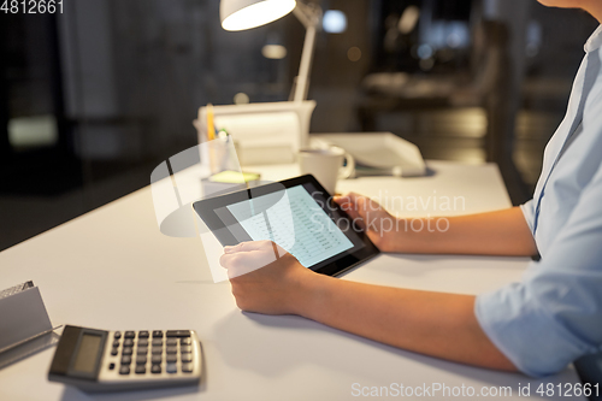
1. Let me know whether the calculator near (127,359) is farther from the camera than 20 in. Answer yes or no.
yes
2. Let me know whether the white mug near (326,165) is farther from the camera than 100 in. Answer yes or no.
no
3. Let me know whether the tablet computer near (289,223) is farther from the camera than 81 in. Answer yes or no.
no
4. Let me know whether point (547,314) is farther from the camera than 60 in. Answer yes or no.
no
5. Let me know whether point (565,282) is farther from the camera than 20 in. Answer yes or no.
yes
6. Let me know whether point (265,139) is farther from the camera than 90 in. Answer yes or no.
no
